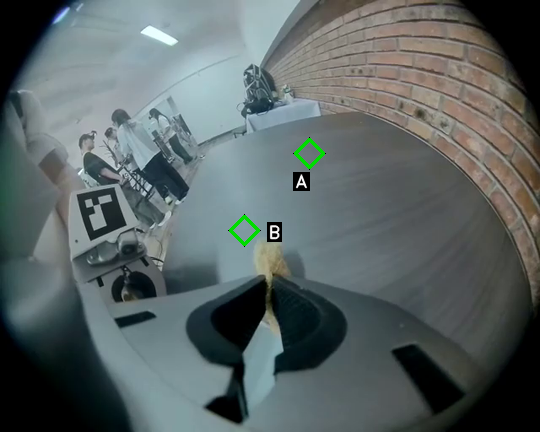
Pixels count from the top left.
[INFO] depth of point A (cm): 29.6
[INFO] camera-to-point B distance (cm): 20.2
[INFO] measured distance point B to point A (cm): 24.8
